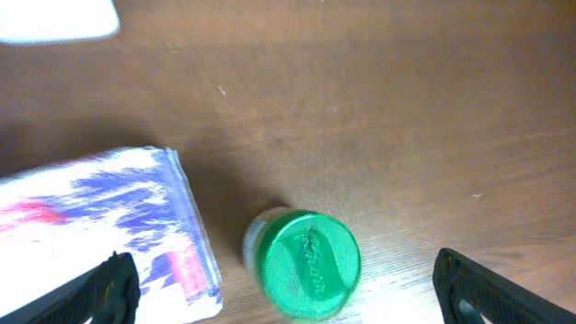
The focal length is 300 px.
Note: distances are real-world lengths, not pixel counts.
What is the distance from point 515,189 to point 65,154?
0.477 meters

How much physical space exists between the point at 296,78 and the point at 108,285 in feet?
0.817

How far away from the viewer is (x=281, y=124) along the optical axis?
0.931 feet

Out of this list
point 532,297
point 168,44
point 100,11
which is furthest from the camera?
point 168,44

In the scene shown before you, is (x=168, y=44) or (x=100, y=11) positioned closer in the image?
(x=100, y=11)

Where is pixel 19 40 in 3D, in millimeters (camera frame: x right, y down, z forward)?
(-204, -92, 226)

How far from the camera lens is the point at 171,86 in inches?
10.15

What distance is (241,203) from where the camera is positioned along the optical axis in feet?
0.870

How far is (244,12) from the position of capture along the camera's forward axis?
28.4 centimetres

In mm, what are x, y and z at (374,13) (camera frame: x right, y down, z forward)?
(97, -165, 330)

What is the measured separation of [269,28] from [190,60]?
0.084 m

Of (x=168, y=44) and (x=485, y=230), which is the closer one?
(x=168, y=44)

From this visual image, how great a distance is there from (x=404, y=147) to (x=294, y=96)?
13.3 centimetres

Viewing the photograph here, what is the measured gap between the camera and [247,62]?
0.280 m

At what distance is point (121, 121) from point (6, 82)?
0.082m

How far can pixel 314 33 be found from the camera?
0.304 meters

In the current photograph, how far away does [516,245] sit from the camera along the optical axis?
35.8cm

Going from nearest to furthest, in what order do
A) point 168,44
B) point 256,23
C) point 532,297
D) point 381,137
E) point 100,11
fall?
point 532,297
point 100,11
point 168,44
point 256,23
point 381,137

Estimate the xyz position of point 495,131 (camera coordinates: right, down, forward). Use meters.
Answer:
(0.257, -0.038, 0.367)

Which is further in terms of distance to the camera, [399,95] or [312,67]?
[399,95]

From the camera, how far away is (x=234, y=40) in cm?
27.9

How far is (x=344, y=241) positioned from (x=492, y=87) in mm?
317

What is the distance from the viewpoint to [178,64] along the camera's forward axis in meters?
0.261
